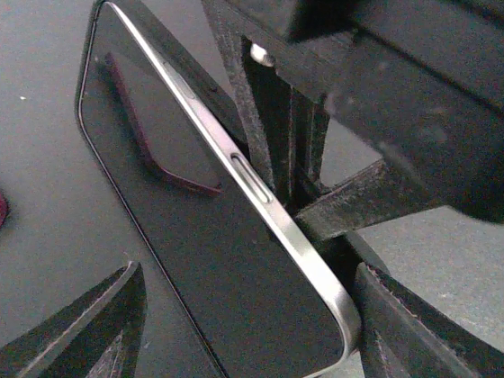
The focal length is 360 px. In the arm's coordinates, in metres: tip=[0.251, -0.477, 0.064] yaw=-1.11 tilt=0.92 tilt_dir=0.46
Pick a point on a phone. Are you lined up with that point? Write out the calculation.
Phone: at (273, 314)
Where the gripper would land if lowered straight down: (249, 293)
Offset right in the image ≈ 0.008 m
Offset up in the image ≈ -0.006 m
Image right, in the arm's axes = (cos(yaw), sin(yaw)) = (cos(-1.11), sin(-1.11)) = (0.445, -0.896)
Image up, in the arm's axes = (-sin(yaw), cos(yaw)) = (0.896, 0.445)
Move = offset right · image right + offset up · image up = 0.008 · (0.445, -0.896) + (-0.006) · (0.896, 0.445) = (-0.002, -0.010) m
Target = tip + move = (0.251, -0.477) + (-0.002, -0.010) = (0.249, -0.487) m
Length of the move = √((-0.002)² + (-0.010)²) = 0.010 m
Lined up (within 0.02 m)? 0.010 < 0.02, so yes
